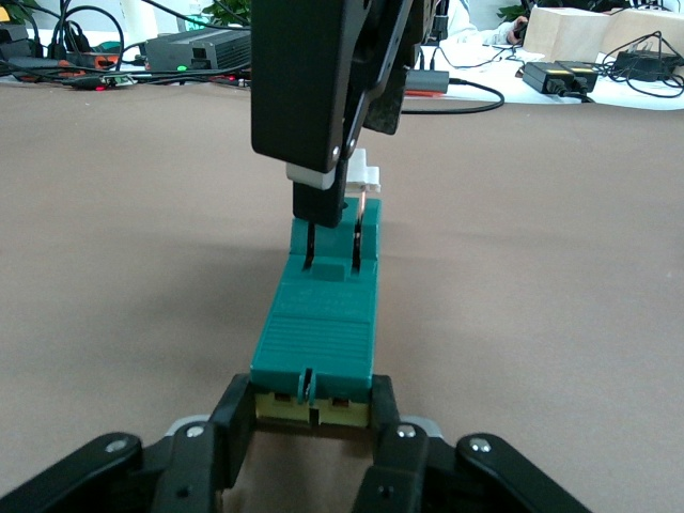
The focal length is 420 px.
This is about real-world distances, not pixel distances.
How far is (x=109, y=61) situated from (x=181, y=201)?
22.30 inches

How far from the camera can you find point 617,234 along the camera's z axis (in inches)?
10.98

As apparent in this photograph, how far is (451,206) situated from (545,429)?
0.184 meters

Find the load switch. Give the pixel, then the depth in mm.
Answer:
[320, 327], 159 mm

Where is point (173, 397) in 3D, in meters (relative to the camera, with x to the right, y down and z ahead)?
(-0.070, 0.055, 0.168)

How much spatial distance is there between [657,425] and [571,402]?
31mm

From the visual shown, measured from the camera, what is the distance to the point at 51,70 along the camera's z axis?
2.067ft

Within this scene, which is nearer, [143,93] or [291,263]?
[291,263]

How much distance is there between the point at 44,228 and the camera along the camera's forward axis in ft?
0.904

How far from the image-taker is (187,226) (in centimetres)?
28.1

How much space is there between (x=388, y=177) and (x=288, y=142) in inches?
8.39

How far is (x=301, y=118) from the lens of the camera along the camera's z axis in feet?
0.460

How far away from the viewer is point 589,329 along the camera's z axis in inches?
7.99

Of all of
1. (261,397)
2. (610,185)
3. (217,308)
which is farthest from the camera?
(610,185)

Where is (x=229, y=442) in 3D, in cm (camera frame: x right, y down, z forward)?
(-3.5, 5.5, 12.5)

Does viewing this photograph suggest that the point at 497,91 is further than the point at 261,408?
Yes

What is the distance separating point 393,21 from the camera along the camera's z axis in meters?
0.156

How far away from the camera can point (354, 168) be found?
0.701ft
